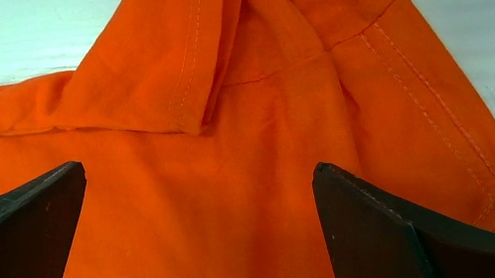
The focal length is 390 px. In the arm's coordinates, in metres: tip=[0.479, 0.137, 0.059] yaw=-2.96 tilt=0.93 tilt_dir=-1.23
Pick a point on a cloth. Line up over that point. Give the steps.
Cloth: at (253, 59)
Spot straight below the gripper: (222, 162)
Offset right in the picture ≈ 0.017 m
Offset up in the picture ≈ 0.054 m
Picture right, in the arm's axes = (cos(yaw), sin(yaw)) = (cos(-2.96), sin(-2.96)) = (-0.984, -0.181)
Picture up, in the arm's axes = (-sin(yaw), cos(yaw)) = (0.181, -0.984)
Move = offset right · picture right + offset up · picture up = 0.017 · (-0.984, -0.181) + 0.054 · (0.181, -0.984) = (-0.007, -0.056) m
Target = tip + move = (0.479, 0.137) + (-0.007, -0.056) = (0.472, 0.081) m
Distance to move = √((-0.007)² + (-0.056)²) = 0.056 m
Lined up before the move (within 0.02 m)? 0.056 ≥ 0.02, so no
